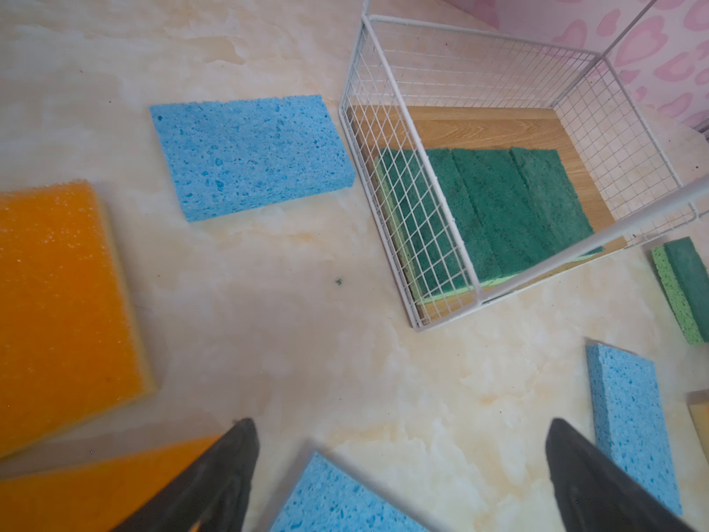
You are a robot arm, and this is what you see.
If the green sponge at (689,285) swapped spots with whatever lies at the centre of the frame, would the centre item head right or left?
right
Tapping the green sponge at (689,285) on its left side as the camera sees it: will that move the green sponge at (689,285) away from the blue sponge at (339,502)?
yes
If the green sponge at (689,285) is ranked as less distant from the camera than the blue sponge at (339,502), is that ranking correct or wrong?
wrong
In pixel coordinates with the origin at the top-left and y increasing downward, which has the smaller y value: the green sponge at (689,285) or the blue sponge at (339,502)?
the green sponge
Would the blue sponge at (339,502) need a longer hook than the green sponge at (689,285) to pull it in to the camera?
no
